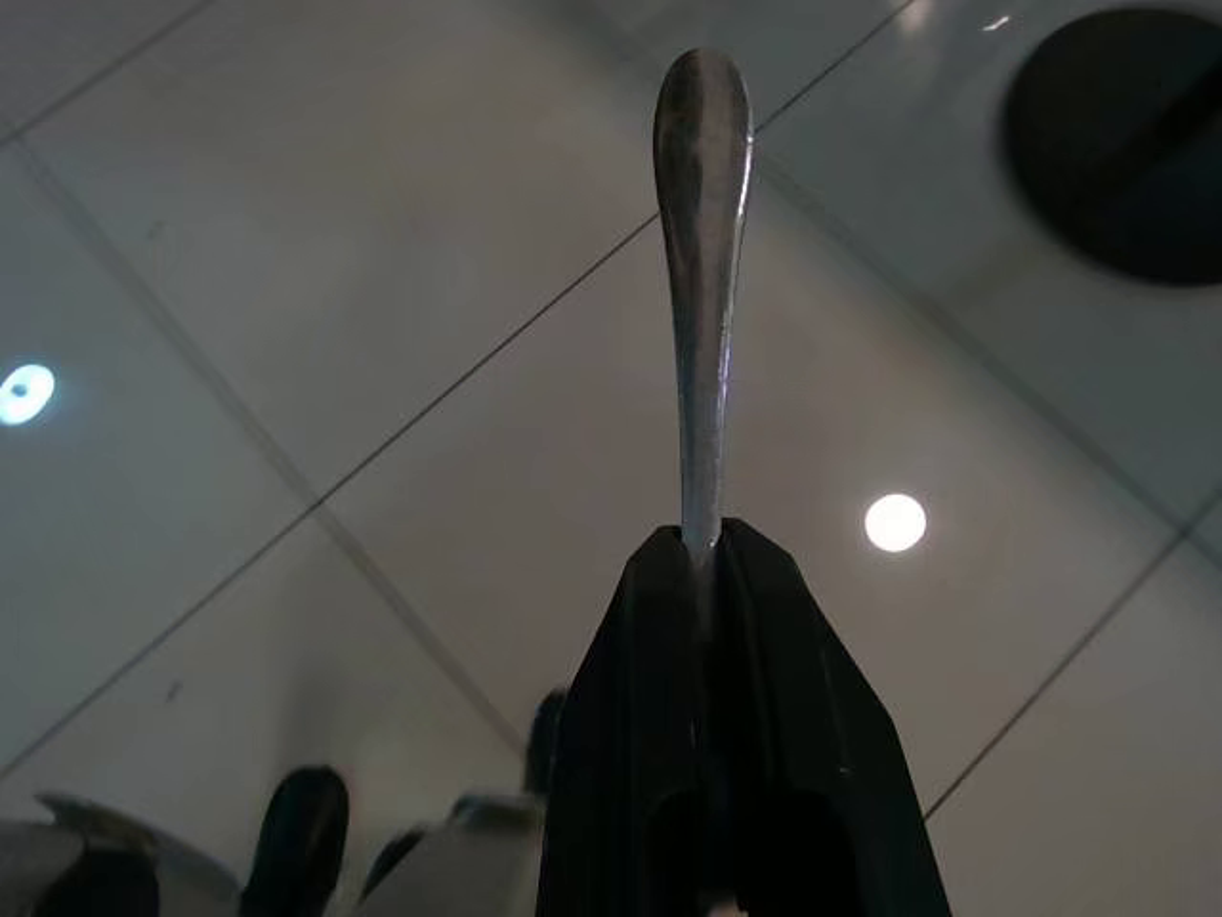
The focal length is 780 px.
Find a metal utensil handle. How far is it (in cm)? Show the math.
Position in the image: (701, 228)
Edge pixels: (703, 50), (703, 562)
Apparent span = 562 − 50 = 512 px
Physical span ≈ 6.9 cm
Distance = focal length × physical span ÷ apparent span = 780 × 6.9 ÷ 512 = 10.5 cm
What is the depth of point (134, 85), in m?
0.92
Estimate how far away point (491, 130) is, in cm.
88.2
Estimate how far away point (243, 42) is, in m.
0.92
